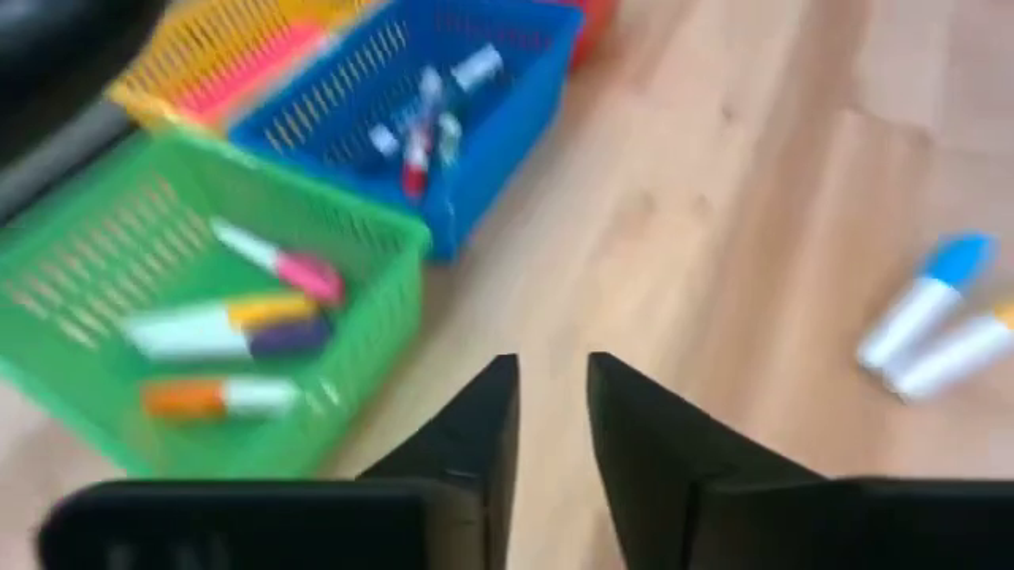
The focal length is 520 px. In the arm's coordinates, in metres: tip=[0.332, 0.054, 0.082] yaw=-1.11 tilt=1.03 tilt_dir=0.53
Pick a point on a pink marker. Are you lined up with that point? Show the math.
Pink marker: at (301, 269)
Where the gripper would land, going straight down: (572, 506)
Offset right in the image: about -0.114 m
Offset up in the image: about 0.100 m
Image right, in the arm's axes = (cos(yaw), sin(yaw)) = (cos(-1.11), sin(-1.11)) = (0.445, -0.896)
Image up, in the arm's axes = (-sin(yaw), cos(yaw)) = (0.896, 0.445)
Move = offset right * image right + offset up * image up = -0.114 * (0.445, -0.896) + 0.100 * (0.896, 0.445) = (0.039, 0.147) m
Goal = tip + move = (0.332, 0.054) + (0.039, 0.147) = (0.371, 0.201) m
Length of the move = sqrt(0.039^2 + 0.147^2) = 0.152 m
Lined up (within 0.02 m)? 0.152 >= 0.02, so no
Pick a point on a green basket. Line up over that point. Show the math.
Green basket: at (114, 252)
Where the gripper would land, going straight down: (572, 506)
Offset right in the image: about -0.192 m
Offset up in the image: about 0.101 m
Image right, in the arm's axes = (cos(yaw), sin(yaw)) = (cos(-1.11), sin(-1.11)) = (0.445, -0.896)
Image up, in the arm's axes = (-sin(yaw), cos(yaw)) = (0.896, 0.445)
Move = offset right * image right + offset up * image up = -0.192 * (0.445, -0.896) + 0.101 * (0.896, 0.445) = (0.005, 0.217) m
Goal = tip + move = (0.332, 0.054) + (0.005, 0.217) = (0.337, 0.271) m
Length of the move = sqrt(0.005^2 + 0.217^2) = 0.217 m
Lined up to begin with (within 0.02 m)? 0.217 >= 0.02, so no
